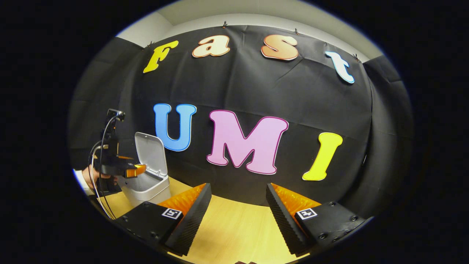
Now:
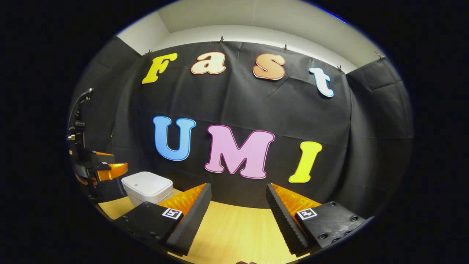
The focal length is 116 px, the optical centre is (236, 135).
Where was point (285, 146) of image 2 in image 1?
[301, 137]
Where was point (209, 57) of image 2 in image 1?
[212, 40]
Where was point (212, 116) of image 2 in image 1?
[215, 100]
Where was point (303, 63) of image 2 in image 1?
[317, 46]
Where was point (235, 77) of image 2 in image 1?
[241, 57]
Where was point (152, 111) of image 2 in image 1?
[152, 99]
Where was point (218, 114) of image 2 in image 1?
[222, 98]
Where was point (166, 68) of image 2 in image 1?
[167, 55]
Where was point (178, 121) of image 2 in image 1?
[178, 108]
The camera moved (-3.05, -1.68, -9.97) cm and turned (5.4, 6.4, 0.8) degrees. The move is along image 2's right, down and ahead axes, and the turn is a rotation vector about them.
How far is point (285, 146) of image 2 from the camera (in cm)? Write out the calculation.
Same point in image 1: (301, 137)
Lens distortion: too large to triangulate
Depth by eye ~ 59.1 cm
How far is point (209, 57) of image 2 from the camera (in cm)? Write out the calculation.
Same point in image 1: (212, 40)
Lens distortion: too large to triangulate
Depth by eye ~ 62.2 cm
